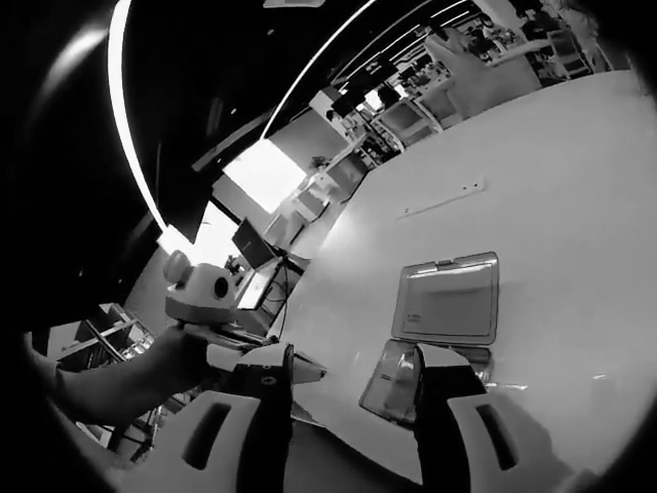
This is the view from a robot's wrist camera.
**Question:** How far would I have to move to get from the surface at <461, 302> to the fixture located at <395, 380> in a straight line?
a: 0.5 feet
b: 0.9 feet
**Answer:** a: 0.5 feet

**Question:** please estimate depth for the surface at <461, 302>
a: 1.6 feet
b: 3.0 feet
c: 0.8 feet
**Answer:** c: 0.8 feet

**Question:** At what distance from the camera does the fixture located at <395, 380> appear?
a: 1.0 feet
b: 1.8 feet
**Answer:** a: 1.0 feet

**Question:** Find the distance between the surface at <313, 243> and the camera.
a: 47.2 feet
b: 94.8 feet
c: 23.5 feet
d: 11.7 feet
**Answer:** d: 11.7 feet

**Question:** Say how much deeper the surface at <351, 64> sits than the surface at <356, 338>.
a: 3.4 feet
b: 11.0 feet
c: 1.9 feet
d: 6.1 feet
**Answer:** b: 11.0 feet

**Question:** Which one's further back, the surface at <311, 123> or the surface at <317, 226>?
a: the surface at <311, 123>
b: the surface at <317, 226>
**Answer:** a: the surface at <311, 123>

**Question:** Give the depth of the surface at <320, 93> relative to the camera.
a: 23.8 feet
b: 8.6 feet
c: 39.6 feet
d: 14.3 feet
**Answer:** d: 14.3 feet

